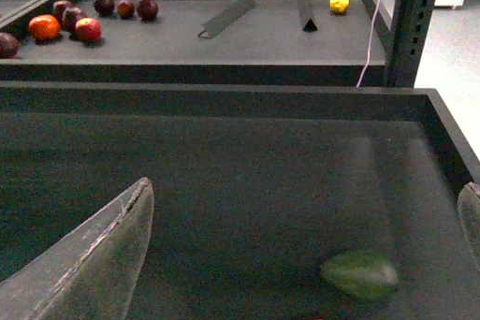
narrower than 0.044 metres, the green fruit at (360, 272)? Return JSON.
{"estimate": false}

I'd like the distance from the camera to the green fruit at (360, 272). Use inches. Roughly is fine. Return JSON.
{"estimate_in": 18}

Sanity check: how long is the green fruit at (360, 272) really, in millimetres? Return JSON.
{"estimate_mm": 84}

